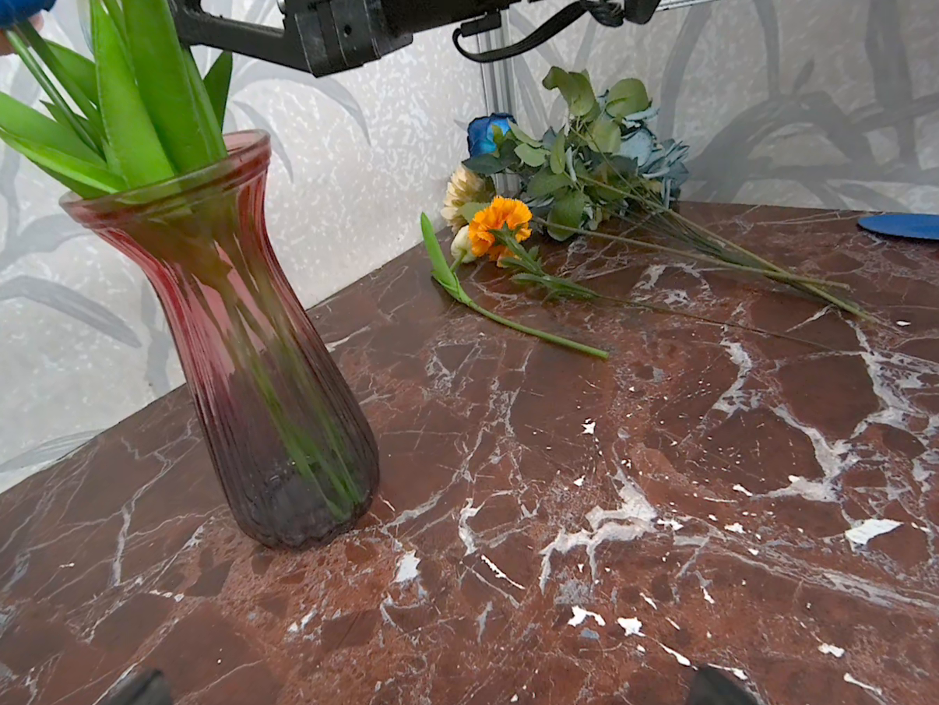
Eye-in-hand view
hey, quick one: which side does the vase @ (293, 450) need to scoot toward to be centred horizontally in the picture?
=> right
In the direction the gripper is pointing, would moving 40 cm leave the fingertips short of the vase @ (293, 450)? Write 1 for yes and 0 for no.
=> 0
